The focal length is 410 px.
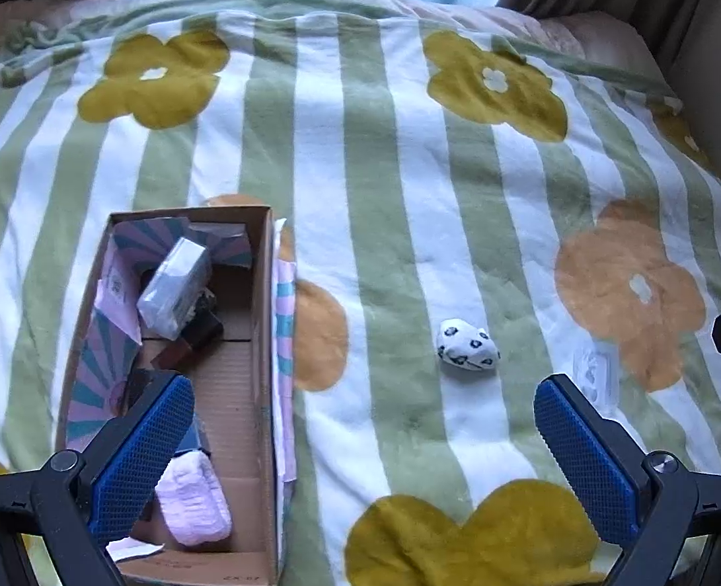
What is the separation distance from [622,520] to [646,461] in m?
0.01

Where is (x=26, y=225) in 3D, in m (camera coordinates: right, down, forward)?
(-0.357, -0.072, 0.317)

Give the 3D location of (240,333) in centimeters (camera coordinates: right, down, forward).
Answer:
(-12.2, 4.1, 39.5)

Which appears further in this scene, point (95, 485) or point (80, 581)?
point (95, 485)

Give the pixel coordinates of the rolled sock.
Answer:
(468,345)

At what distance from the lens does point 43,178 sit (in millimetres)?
331

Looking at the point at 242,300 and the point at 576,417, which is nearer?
the point at 576,417

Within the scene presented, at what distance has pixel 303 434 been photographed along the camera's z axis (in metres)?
0.37

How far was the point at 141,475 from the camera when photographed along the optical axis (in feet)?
0.25

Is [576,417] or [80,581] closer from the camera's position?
[80,581]

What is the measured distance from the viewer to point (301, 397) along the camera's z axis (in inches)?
15.05

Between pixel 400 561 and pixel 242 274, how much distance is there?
338 millimetres

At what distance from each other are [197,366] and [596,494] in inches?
14.36

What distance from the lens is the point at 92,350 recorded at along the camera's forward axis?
0.27 meters

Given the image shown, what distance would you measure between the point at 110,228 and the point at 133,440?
0.32 meters

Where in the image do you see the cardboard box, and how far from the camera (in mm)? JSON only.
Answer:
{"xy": [239, 377], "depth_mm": 377}

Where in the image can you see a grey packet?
(174,289)

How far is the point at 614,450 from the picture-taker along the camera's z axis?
7.0cm

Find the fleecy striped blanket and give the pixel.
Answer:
[392, 225]

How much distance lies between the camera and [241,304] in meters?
0.41

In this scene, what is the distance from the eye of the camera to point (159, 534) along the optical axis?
0.27 metres
